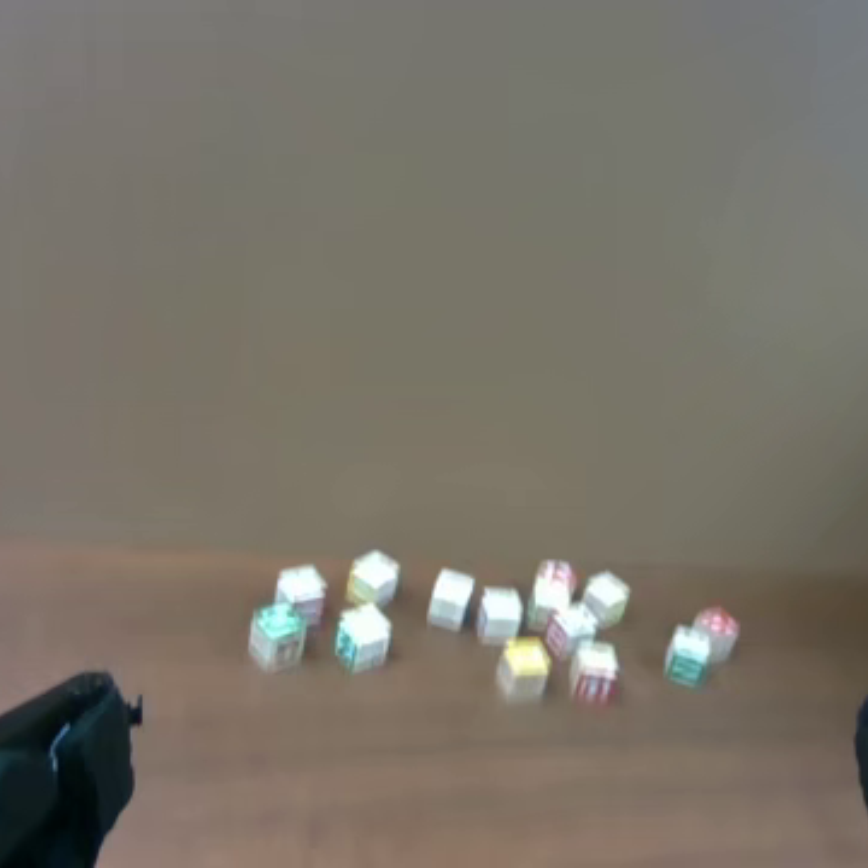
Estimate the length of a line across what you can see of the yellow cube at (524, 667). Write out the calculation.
Physical span ≈ 5.0 cm
Endpoints: (524, 637), (524, 702)
Span in pixels = 702 - 637 = 65 px
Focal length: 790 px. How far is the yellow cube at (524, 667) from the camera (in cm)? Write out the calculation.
Distance from the camera = focal length · physical span / span in pixels = 790 · 5.0 / 65 = 60.8 cm
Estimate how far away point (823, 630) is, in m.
0.799
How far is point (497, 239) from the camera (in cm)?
61.9
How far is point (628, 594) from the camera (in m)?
0.772
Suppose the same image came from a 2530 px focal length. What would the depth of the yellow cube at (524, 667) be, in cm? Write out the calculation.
Distance from the camera = focal length · physical span / span in pixels = 2530 · 5.0 / 65 = 194.6 cm
